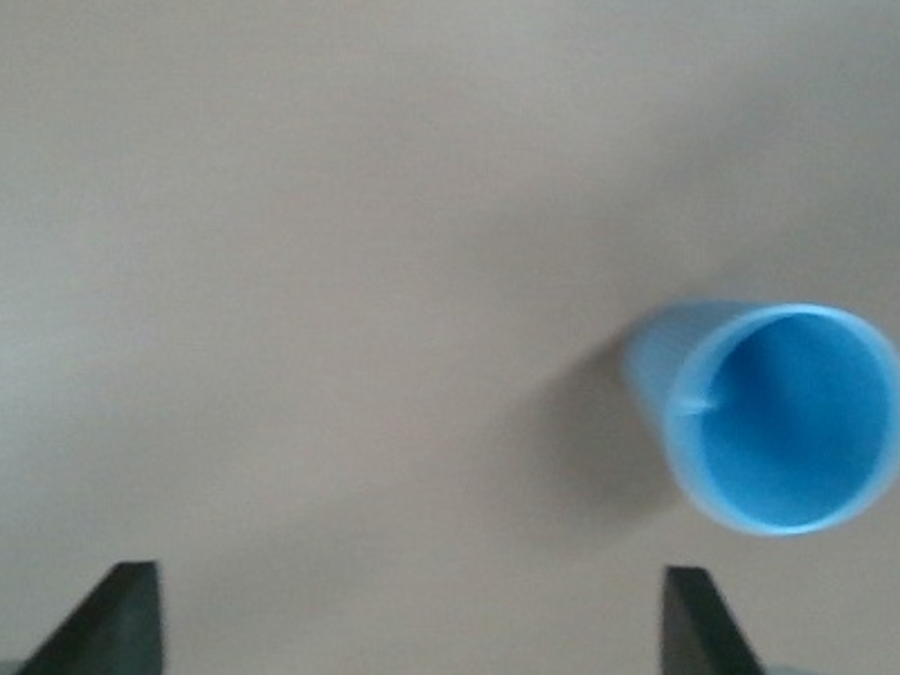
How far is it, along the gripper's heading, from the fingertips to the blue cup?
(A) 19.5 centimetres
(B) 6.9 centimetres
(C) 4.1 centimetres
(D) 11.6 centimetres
(A) 19.5 centimetres
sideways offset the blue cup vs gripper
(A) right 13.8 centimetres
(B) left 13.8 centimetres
(A) right 13.8 centimetres
